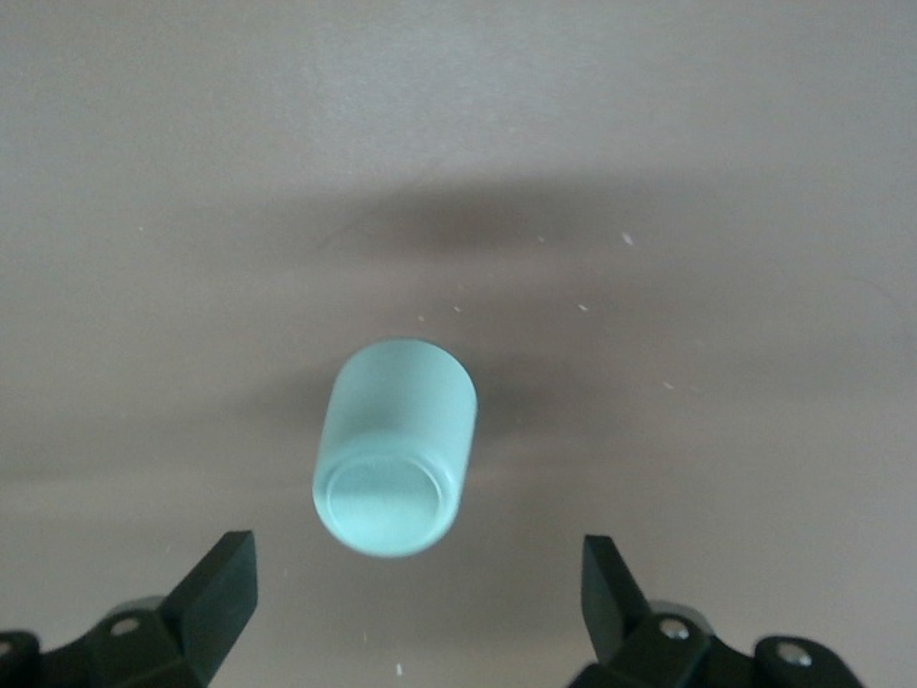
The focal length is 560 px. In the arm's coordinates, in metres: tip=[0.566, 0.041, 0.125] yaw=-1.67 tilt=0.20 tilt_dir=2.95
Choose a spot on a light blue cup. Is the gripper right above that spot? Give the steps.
Light blue cup: pixel (403, 407)
Where the gripper would land: (433, 472)
Error right in the picture ≈ -0.014 m
Error up in the picture ≈ 0.015 m
Picture right, in the arm's axes = (cos(yaw), sin(yaw)) = (cos(-1.67), sin(-1.67)) = (-0.099, -0.995)
Picture up, in the arm's axes = (-sin(yaw), cos(yaw)) = (0.995, -0.099)
Move = error right × picture right + error up × picture up = -0.014 × (-0.099, -0.995) + 0.015 × (0.995, -0.099) = (0.016, 0.012) m
New position = tip + move = (0.566, 0.041) + (0.016, 0.012) = (0.582, 0.053) m
Length of the move = √(0.016² + 0.012²) = 0.02000 m
Lined up (within 0.02 m)? 0.02000 ≥ 0.02, so no
